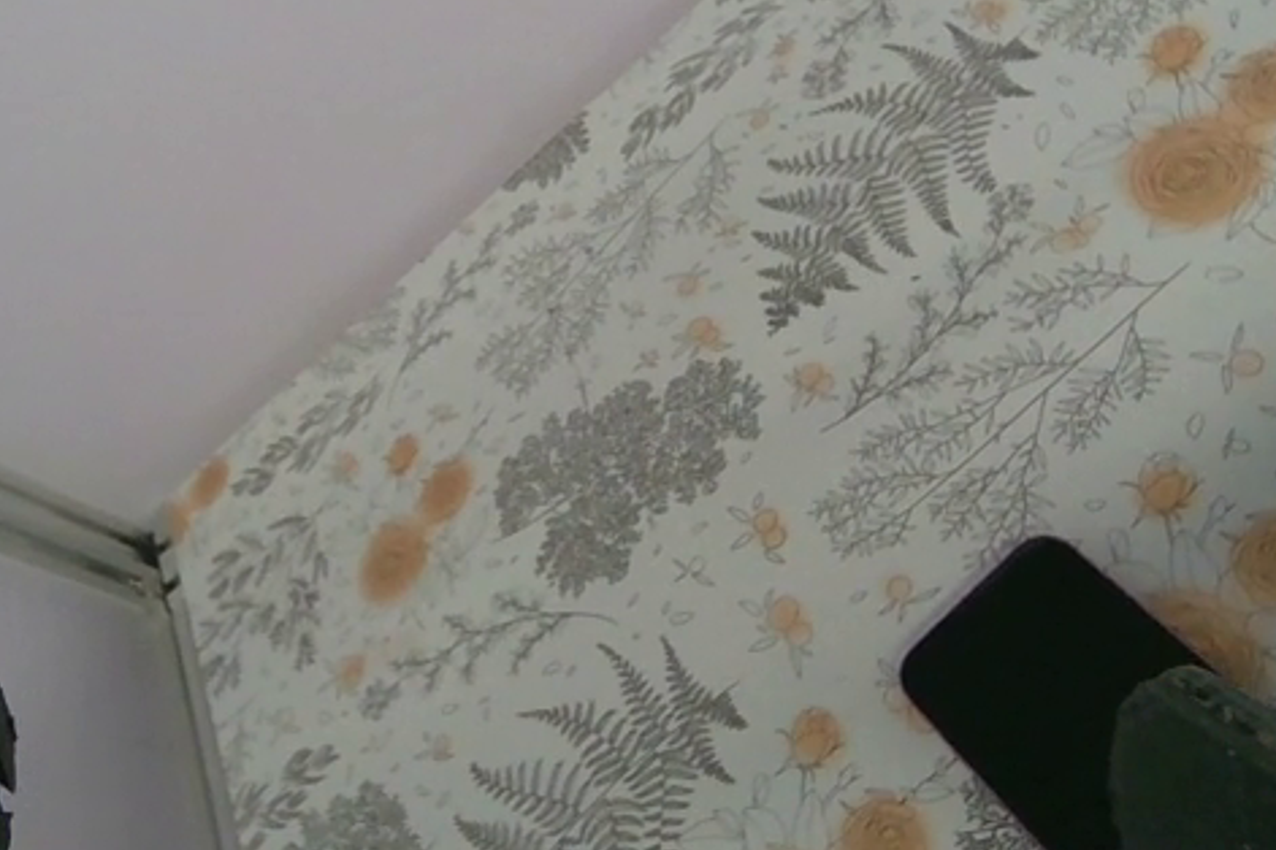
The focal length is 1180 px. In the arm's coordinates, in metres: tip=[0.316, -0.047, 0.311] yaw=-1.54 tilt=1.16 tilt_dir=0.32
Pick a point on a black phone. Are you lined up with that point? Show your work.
Black phone: pixel (1044, 645)
Spot straight below the gripper: below the image
Error right in the image ≈ -0.017 m
Error up in the image ≈ 0.101 m
Image right, in the arm's axes = (cos(yaw), sin(yaw)) = (cos(-1.54), sin(-1.54)) = (0.031, -1.000)
Image up, in the arm's axes = (-sin(yaw), cos(yaw)) = (1.000, 0.031)
Move = error right × image right + error up × image up = -0.017 × (0.031, -1.000) + 0.101 × (1.000, 0.031) = (0.100, 0.020) m
Target = tip + move = (0.316, -0.047) + (0.100, 0.020) = (0.416, -0.027) m
Distance to move = √(0.100² + 0.020²) = 0.102 m
Lined up (within 0.02 m)? 0.102 ≥ 0.02, so no
